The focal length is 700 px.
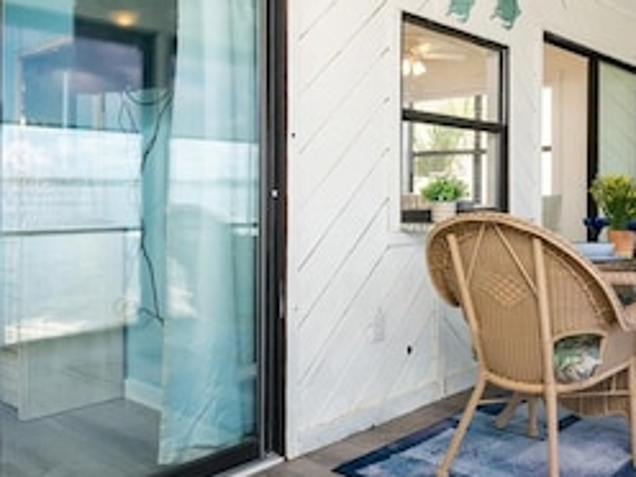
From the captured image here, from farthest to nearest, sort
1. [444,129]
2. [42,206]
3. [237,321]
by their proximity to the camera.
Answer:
1. [444,129]
2. [237,321]
3. [42,206]

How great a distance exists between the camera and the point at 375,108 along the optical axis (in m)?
3.27

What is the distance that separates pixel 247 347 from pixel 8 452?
895 mm

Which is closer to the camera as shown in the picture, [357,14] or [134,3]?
[134,3]

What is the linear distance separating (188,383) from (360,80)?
1462mm

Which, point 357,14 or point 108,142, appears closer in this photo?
point 108,142

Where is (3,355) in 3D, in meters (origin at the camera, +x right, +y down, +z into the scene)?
(-0.90, 0.33, 2.35)

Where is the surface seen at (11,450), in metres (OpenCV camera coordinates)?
(-0.88, 0.61, 2.38)

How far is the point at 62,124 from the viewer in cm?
242

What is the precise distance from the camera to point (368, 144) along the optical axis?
3.26 metres

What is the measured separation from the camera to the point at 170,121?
8.73 feet

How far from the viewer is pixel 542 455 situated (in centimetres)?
282

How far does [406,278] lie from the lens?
3510 millimetres

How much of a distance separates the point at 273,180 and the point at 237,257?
1.11ft

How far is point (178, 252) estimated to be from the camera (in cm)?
273

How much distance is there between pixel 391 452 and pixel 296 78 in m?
1.60

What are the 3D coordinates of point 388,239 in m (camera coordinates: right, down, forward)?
(0.36, 0.00, 3.40)

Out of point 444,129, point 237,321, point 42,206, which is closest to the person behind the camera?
point 42,206

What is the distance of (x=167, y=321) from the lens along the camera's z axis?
8.96ft

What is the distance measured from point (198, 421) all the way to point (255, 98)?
1.26 m

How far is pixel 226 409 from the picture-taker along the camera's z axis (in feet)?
9.62

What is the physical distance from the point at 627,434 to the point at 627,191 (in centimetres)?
108
